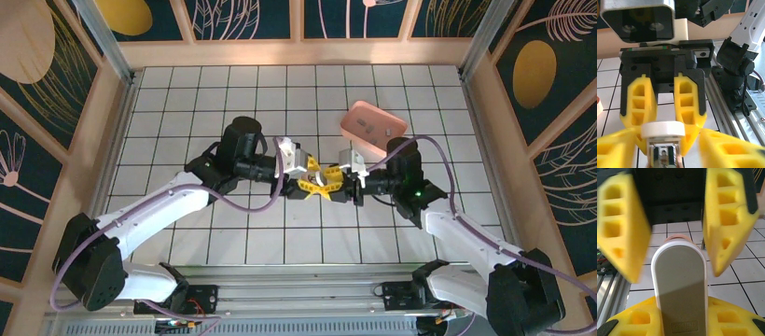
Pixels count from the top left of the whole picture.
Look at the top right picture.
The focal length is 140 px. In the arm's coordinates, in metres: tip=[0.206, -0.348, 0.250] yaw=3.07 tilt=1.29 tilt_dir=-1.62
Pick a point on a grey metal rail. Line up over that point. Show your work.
Grey metal rail: pixel (721, 105)
Spot straight below the gripper: (666, 135)
Error right in the picture: about 0.136 m
Error up in the picture: about 0.205 m
Picture right, in the arm's axes = (cos(yaw), sin(yaw)) = (cos(3.07), sin(3.07)) = (-0.997, 0.072)
Picture up, in the arm's axes = (-sin(yaw), cos(yaw)) = (-0.072, -0.997)
Move = error right * picture right + error up * picture up = 0.136 * (-0.997, 0.072) + 0.205 * (-0.072, -0.997) = (-0.150, -0.195) m
Target = tip + move = (0.206, -0.348) + (-0.150, -0.195) = (0.056, -0.543) m
Distance to move = sqrt((-0.150)^2 + (-0.195)^2) = 0.246 m
Lined up to begin with (within 0.02 m)? 0.246 >= 0.02, so no
